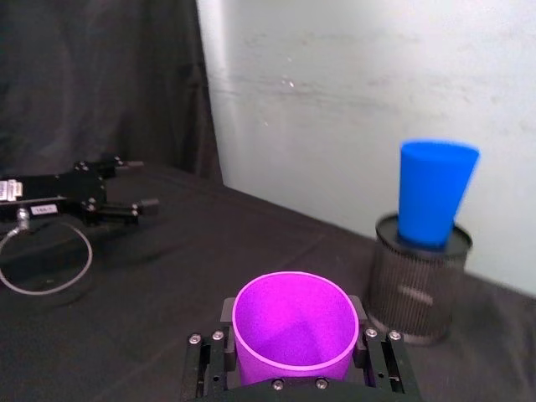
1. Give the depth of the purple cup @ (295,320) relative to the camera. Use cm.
Approximately 16.6 cm.
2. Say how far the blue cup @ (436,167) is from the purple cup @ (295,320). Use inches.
Approximately 6.9 in.
